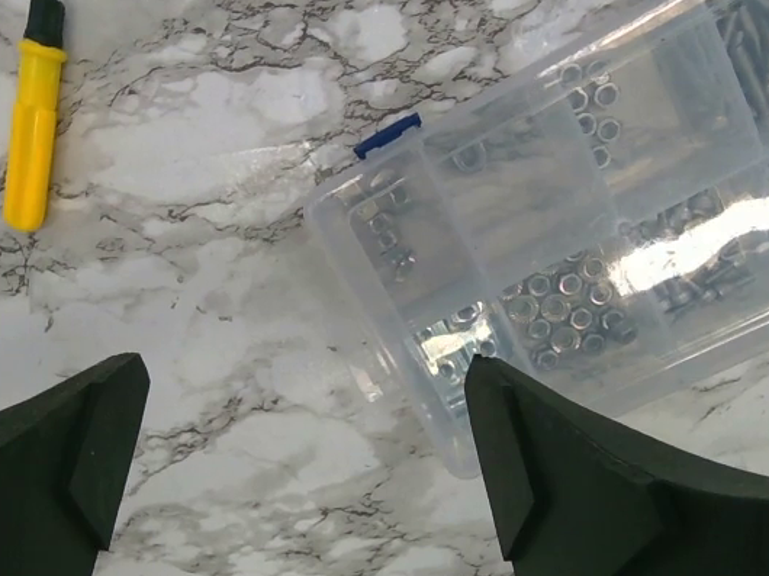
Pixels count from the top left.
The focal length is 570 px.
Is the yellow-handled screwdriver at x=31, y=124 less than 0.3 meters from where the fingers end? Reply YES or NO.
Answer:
YES
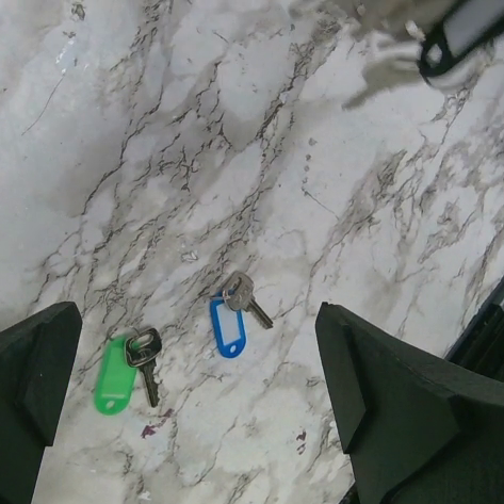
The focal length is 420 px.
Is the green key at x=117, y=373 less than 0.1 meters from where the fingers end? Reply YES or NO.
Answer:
NO
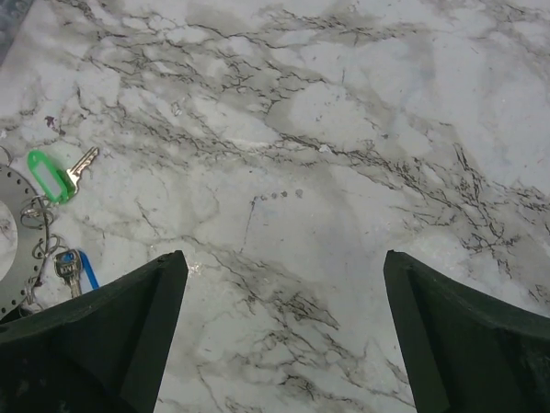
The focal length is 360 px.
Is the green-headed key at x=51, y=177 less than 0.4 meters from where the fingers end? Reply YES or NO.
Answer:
YES
